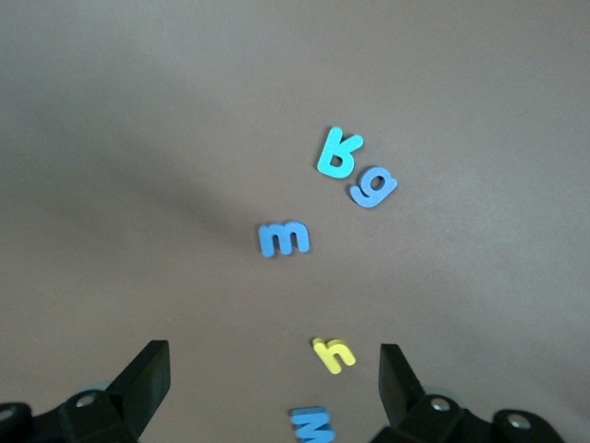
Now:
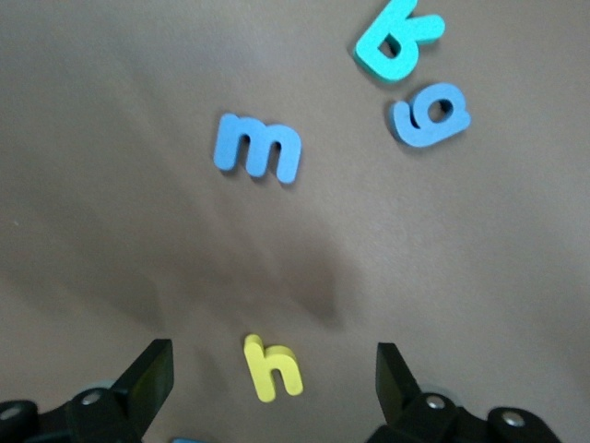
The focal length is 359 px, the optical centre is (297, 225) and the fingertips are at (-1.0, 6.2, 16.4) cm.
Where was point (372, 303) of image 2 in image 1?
[380, 298]
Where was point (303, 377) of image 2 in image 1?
[354, 353]
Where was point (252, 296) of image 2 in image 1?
[308, 318]
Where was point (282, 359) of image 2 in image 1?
[338, 347]
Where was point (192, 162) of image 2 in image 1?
[251, 258]
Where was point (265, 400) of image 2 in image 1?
[335, 372]
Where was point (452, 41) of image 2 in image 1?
[371, 142]
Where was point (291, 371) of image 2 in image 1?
[345, 352]
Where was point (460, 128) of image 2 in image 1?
[393, 188]
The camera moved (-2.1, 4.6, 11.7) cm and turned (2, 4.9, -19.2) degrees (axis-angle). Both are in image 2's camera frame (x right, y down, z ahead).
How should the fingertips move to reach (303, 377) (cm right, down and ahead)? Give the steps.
Match in image 1: (354, 353)
Lens distortion: small
Corrected for the turn = (354, 353) rotated by (-2, -4.9, 19.2) degrees = (276, 373)
Disparity in x = 276 − 303 = -27 px
Pixels from centre = 276 − 297 = -21 px
Depth = (focal length × move right − pixels from centre × move ahead) / disparity = (359 × (-2.1) − (-21) × 11.7) / (-27) = (-753.9 − (-245.7)) / (-27) = -508.2 / (-27) = 18.8 cm
Right of the camera = (x − centre x) × depth / focal length = (303 − 297) × 18.8 / 359 = 0.3 cm
Down from the camera = (y − centre y) × depth / focal length = (377 − 225) × 18.8 / 359 = 8.0 cm
From the fingertips = (right, down, depth) − fingertips = (0.3, 8.0, 18.8) − (-1.0, 6.2, 16.4) = (1.3, 1.8, 2.4) cm
Is that point where the fingertips would close? no
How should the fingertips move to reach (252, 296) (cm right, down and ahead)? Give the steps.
Match in image 1: (308, 318)
Lens distortion: small
Corrected for the turn = (308, 318) rotated by (-2, -4.9, 19.2) degrees = (244, 325)
Disparity in y = 325 − 296 = 29 px
Pixels from centre = 325 − 225 = 100 px
Depth = (focal length × move down − pixels from centre × move ahead) / disparity = (359 × 4.6 − 100 × 11.7) / 29 = (1651.4 − 1170) / 29 = 481.4 / 29 = 16.6 cm
Right of the camera = (x − centre x) × depth / focal length = (252 − 297) × 16.6 / 359 = -2.1 cm
Down from the camera = (y − centre y) × depth / focal length = (296 − 225) × 16.6 / 359 = 3.3 cm
From the fingertips = (right, down, depth) − fingertips = (-2.1, 3.3, 16.6) − (-1.0, 6.2, 16.4) = (-1.1, -2.9, 0.2) cm
Is that point where the fingertips would close? no
